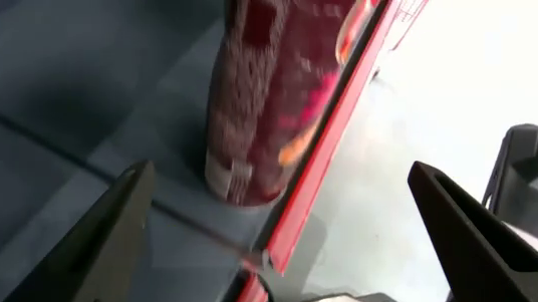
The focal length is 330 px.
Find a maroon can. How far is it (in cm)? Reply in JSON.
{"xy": [276, 69], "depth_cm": 13.1}
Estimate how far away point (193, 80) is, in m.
0.293
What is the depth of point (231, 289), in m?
0.219
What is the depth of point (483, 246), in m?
0.088
